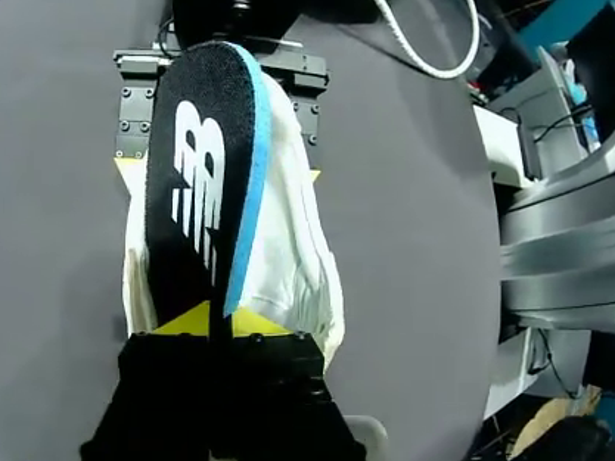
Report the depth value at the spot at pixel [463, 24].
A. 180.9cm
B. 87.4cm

A.

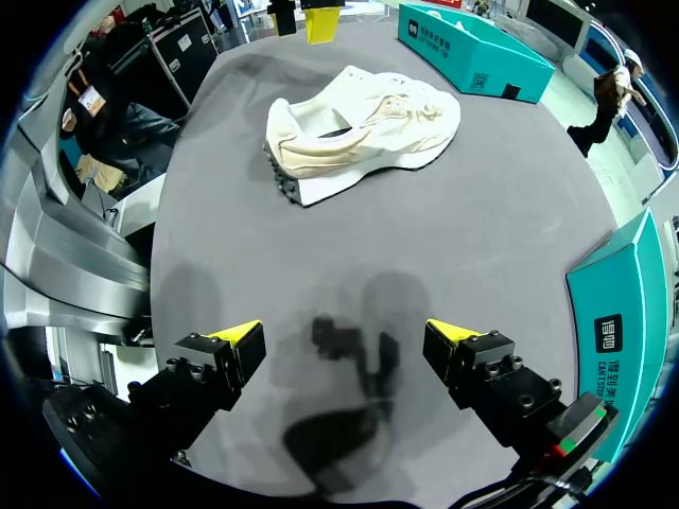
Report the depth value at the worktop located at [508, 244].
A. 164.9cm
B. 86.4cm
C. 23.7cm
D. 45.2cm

C.

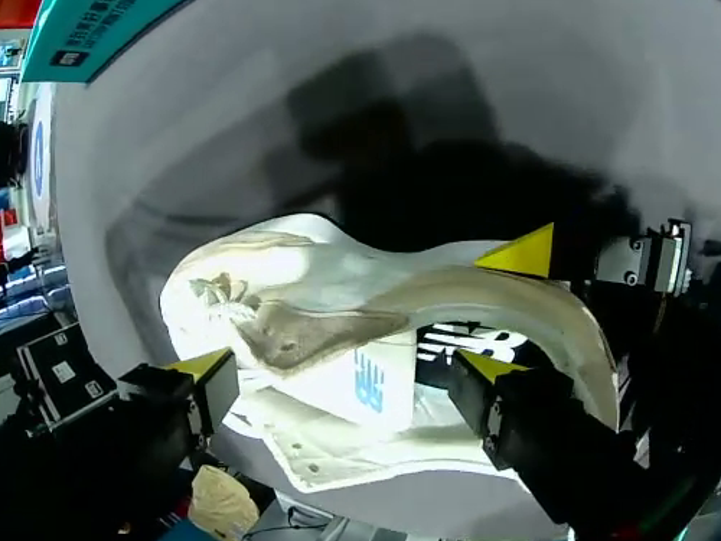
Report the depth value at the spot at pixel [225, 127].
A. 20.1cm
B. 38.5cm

A.

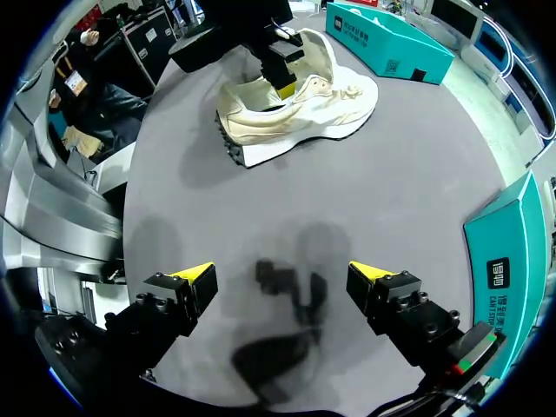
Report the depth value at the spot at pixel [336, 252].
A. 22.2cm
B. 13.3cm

A.

